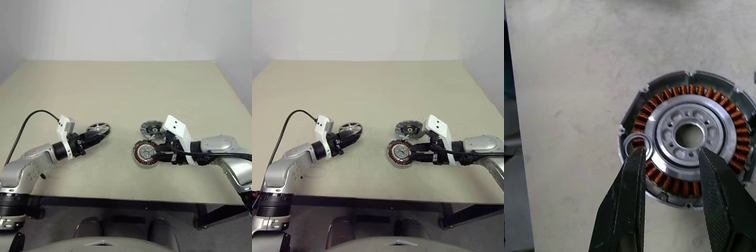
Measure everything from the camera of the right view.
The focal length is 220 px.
[request] Is it the case that the point at column 569, row 188 is closer to the camera than the copper windings at column 742, row 139? (yes/no)
[reply] No
[request] Depth of the point at column 667, row 182 from the viewer (cm)? Leave out the unit.
[reply] 12.1
[request] Roughly how far is the point at column 735, row 118 from the copper windings at column 742, row 139 in the actual scene (cm)? Leave out the unit.
[reply] 1.4
[request] Say whether the point at column 712, row 150 is located less than 7 cm from the camera that shot this. (yes/no)
[reply] No
[request] From this vantage point, how far off is the point at column 615, row 165 (cm)? Leave out the unit.
[reply] 15.0
